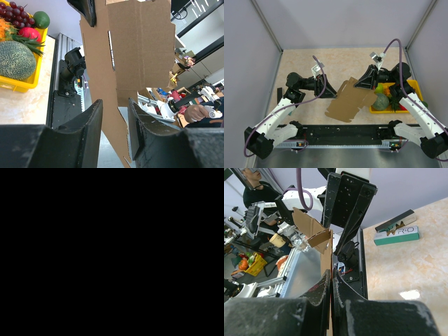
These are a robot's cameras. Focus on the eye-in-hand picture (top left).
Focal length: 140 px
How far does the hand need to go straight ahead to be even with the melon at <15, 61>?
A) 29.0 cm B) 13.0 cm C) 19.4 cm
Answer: C
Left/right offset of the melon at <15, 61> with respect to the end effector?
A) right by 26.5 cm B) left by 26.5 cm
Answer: B
